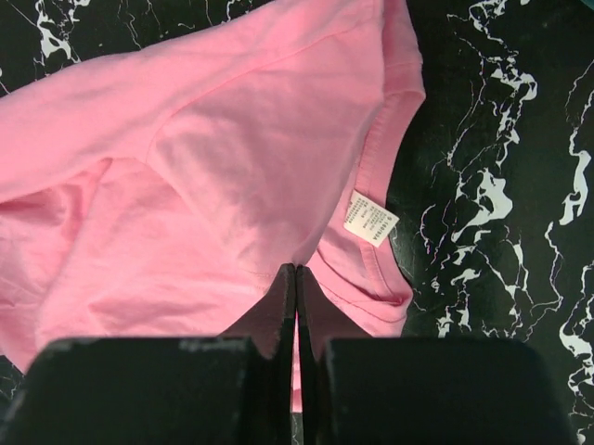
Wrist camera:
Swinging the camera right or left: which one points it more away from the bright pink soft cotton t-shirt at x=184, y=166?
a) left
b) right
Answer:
b) right
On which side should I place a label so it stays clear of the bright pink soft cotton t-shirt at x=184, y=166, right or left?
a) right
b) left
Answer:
a) right
